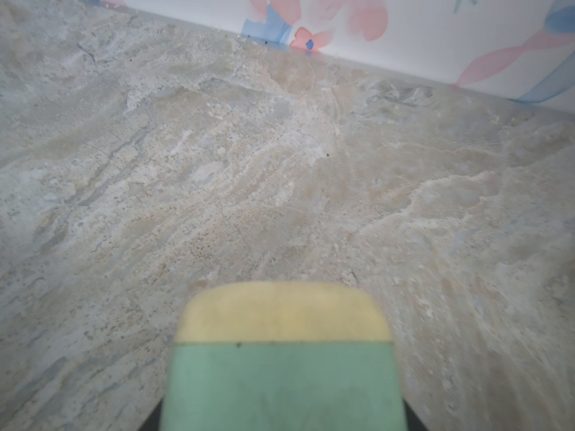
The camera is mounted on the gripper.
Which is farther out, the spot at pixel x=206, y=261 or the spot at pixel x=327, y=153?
spot at pixel x=327, y=153
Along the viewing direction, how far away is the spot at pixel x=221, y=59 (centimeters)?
23.3
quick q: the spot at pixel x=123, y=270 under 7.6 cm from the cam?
no
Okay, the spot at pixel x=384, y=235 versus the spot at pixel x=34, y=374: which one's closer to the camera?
spot at pixel x=34, y=374
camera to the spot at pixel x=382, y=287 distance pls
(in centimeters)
15.5
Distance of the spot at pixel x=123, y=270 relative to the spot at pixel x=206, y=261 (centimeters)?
4.5
